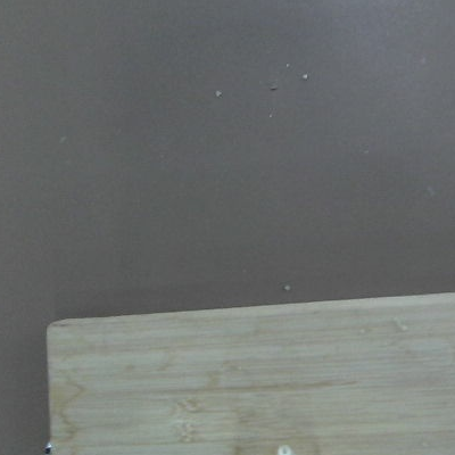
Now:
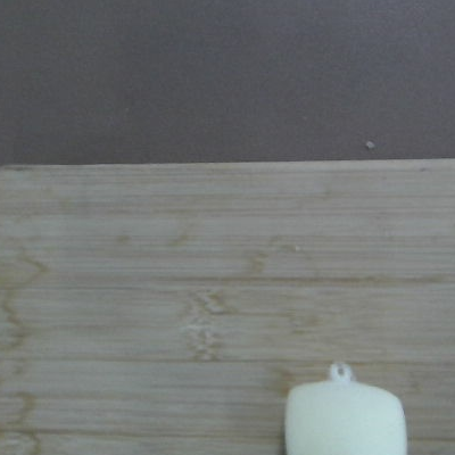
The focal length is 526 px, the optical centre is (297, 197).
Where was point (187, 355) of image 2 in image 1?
[176, 439]
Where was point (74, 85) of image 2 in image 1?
[91, 257]
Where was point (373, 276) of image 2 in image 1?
[288, 383]
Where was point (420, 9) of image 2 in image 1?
[315, 191]
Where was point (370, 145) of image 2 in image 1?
[287, 288]
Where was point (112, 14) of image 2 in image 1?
[111, 206]
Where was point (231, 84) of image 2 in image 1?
[194, 250]
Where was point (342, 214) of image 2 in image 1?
[266, 344]
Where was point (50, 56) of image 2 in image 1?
[73, 237]
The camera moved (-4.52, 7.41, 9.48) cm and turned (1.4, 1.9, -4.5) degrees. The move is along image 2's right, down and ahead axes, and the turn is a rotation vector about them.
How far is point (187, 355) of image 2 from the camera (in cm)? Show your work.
Match in image 1: (176, 439)
Lens distortion: small
With the camera's turn undone = (176, 439) rotated by (-1.4, -1.9, 4.5) degrees = (136, 446)
Disparity in y = 446 - 355 = 91 px
Pixels from centre = 446 - 197 = 249 px
Depth = (focal length · move down - pixels from centre · move ahead) / disparity = (526 · 7.41 - 249 · 9.48) / 91 = (3897.66 - 2360.52) / 91 = 1537.14 / 91 = 16.9 cm
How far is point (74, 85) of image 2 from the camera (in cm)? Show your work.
Match in image 1: (91, 257)
Lens distortion: small
With the camera's turn undone = (91, 257) rotated by (-1.4, -1.9, 4.5) degrees = (65, 254)
Disparity in y = 254 - 85 = 169 px
Pixels from centre = 254 - 197 = 57 px
Depth = (focal length · move down - pixels from centre · move ahead) / disparity = (526 · 7.41 - 57 · 9.48) / 169 = (3897.66 - 540.36) / 169 = 3357.3 / 169 = 19.9 cm
